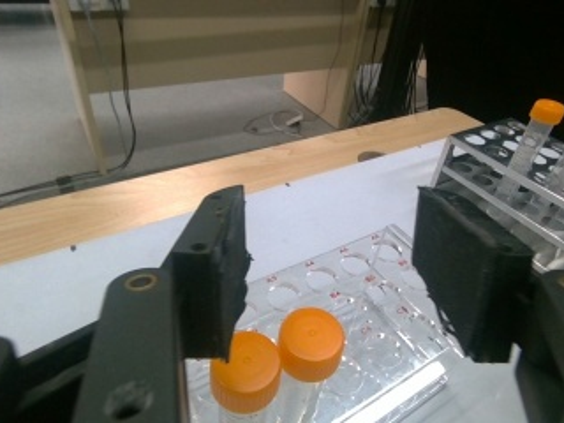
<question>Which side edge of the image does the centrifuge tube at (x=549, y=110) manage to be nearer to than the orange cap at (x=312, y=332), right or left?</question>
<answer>right</answer>
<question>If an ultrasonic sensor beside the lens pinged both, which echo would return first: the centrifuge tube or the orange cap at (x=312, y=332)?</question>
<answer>the orange cap</answer>
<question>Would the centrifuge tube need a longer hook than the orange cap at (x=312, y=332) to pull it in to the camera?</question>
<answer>yes</answer>
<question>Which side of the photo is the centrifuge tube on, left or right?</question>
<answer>right</answer>
